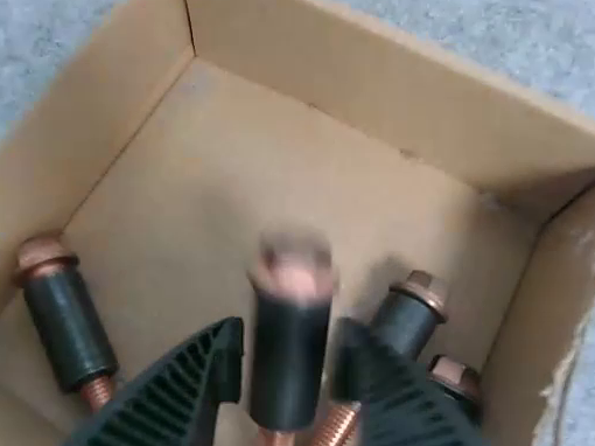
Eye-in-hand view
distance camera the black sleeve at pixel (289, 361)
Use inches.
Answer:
Approximately 5 in.
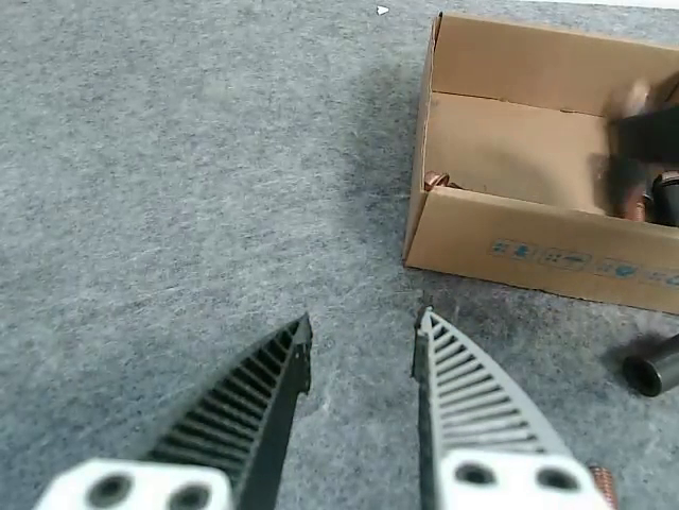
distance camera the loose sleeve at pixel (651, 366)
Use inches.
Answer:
Approximately 8 in.
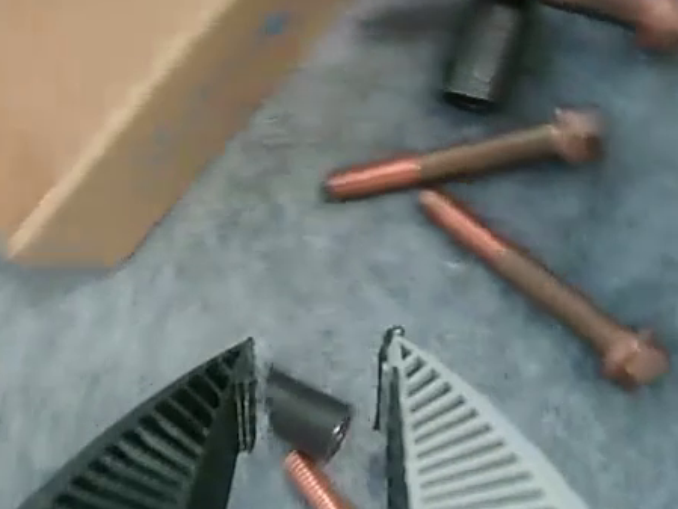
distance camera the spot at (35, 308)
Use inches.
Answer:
Approximately 9 in.
